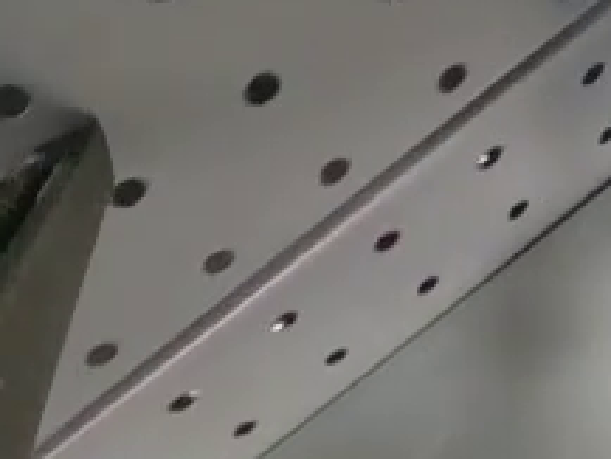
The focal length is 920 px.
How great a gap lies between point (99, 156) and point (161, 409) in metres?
0.07

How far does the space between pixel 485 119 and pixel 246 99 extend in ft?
0.17

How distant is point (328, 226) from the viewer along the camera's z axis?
6.54 inches

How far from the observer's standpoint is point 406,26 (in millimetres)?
141

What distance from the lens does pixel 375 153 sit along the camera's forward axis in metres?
0.16

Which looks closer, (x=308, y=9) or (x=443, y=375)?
(x=308, y=9)

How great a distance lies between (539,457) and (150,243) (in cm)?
9.5

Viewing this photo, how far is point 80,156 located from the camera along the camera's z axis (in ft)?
0.40

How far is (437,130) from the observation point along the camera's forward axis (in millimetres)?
165

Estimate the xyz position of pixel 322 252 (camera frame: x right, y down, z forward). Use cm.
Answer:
(0.4, 0.4, 17.0)

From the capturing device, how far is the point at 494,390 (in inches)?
7.76

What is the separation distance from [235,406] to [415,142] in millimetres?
69

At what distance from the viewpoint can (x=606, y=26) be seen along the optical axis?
165mm

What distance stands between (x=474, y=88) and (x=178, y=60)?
0.189 ft

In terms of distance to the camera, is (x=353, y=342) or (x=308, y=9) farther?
(x=353, y=342)

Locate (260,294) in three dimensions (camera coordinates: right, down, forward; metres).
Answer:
(-0.008, 0.012, 0.170)

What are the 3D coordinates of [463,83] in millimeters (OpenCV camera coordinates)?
(27, -25, 157)

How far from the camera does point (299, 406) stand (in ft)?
0.67

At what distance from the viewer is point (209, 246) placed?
15.4 centimetres

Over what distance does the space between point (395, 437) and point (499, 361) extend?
0.093 ft
